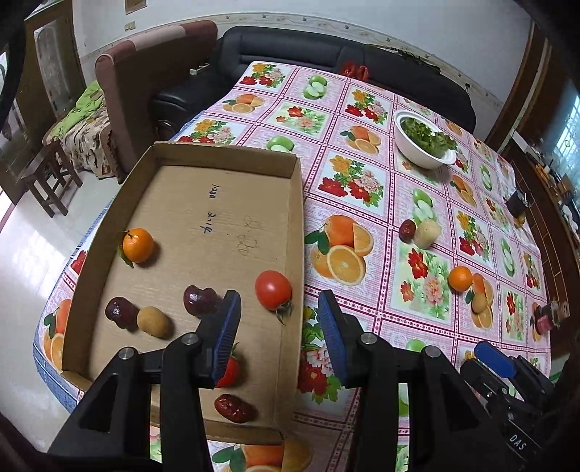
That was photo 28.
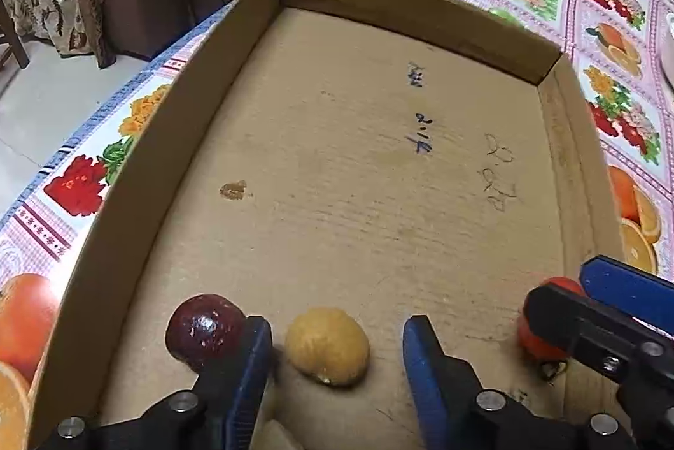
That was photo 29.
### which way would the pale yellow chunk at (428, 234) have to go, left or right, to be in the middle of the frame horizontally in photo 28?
left

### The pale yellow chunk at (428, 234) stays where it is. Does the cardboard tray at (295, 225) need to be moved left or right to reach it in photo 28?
right

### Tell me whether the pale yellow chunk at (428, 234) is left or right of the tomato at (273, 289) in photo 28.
right

